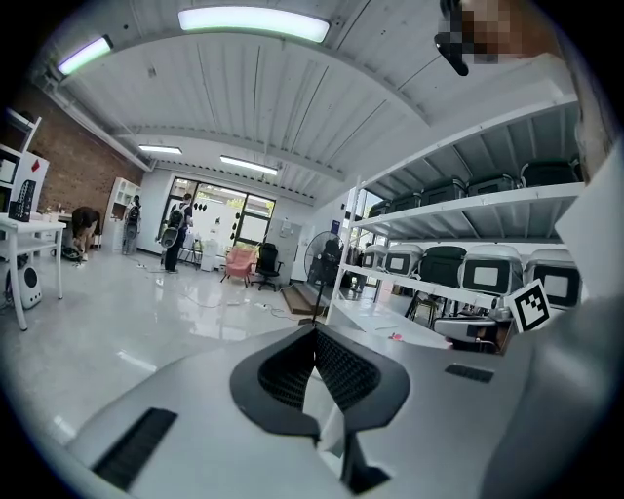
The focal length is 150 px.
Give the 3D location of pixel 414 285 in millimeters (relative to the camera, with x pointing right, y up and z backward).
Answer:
(566, -195, -698)

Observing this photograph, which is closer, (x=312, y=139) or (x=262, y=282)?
(x=312, y=139)

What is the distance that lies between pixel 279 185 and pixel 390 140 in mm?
3258

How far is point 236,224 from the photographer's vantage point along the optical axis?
411.1cm

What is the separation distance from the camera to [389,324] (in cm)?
101.3

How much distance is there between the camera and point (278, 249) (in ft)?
12.925

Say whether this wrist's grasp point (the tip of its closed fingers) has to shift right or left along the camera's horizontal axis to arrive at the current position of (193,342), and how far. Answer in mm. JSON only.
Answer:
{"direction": "left", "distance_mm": 1166}

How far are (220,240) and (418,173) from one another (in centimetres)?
467.3

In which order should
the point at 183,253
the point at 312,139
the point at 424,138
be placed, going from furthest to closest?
the point at 183,253 → the point at 312,139 → the point at 424,138

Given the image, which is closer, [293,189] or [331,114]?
[331,114]

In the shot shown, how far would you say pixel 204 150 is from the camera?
8.672 ft

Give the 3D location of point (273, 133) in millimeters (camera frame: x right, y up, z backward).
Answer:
(-634, 1957, -2050)

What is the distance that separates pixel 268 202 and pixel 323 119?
3128mm

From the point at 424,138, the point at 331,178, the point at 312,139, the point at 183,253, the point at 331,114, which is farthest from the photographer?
the point at 183,253

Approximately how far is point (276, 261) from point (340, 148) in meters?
3.055

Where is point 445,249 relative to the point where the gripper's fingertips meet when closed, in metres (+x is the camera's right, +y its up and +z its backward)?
(0.795, 0.050, -0.597)

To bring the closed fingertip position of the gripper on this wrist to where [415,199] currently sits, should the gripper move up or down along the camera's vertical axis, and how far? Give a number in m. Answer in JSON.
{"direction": "up", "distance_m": 0.410}

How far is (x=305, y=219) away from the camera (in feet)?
14.814

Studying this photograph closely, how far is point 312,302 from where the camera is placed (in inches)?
110.08

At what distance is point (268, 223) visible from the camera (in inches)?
172.82

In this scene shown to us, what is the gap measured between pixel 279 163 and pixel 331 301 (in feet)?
9.960

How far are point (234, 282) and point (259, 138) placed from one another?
3.135 m

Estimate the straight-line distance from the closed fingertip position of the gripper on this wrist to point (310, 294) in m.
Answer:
3.374

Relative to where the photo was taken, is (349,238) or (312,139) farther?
(312,139)

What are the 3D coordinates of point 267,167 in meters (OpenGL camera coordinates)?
(-0.850, 1.606, -2.586)

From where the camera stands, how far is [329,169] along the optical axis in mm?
2774

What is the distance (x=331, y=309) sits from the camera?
143.1 cm
